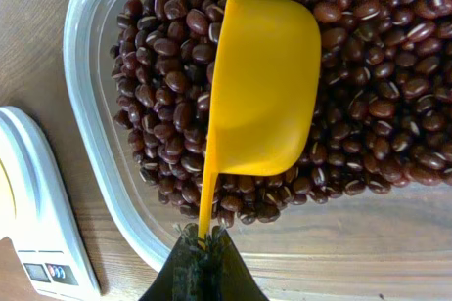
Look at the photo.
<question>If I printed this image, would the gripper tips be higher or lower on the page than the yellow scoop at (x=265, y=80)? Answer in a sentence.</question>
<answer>In the image, the gripper tips appear lower than the yellow scoop at (x=265, y=80).</answer>
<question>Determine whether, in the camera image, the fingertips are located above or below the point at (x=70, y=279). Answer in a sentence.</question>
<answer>In the camera image, the fingertips are above the point at (x=70, y=279).</answer>
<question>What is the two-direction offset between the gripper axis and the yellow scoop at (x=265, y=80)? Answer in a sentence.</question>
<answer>It's 0.017 m right and 0.044 m up in the gripper's frame.</answer>
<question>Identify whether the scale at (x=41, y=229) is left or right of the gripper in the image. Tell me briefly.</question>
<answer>Left!</answer>
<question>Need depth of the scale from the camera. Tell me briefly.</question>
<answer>Approximately 0.318 m.</answer>
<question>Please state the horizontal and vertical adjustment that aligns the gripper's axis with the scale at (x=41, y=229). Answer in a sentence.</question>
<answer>Aligning the claw with the scale at (x=41, y=229) in gripper coordinates takes 0.170 m left and 0.157 m down.</answer>
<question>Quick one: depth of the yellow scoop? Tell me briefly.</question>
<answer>Looks like 0.094 m.</answer>
